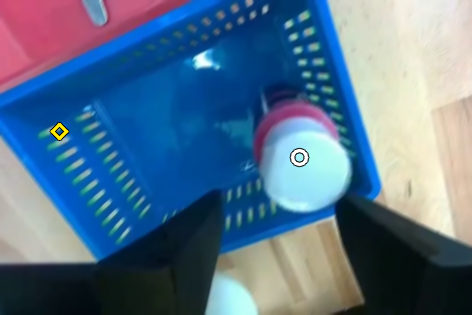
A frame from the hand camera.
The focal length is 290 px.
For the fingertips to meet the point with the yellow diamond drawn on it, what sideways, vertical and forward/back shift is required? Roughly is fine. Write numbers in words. Left by five inches, then up by one inch, then forward by two inches.
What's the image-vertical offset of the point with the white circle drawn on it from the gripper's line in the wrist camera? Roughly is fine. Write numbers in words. Up by one inch.
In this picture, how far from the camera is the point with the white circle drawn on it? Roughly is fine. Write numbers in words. Three inches.
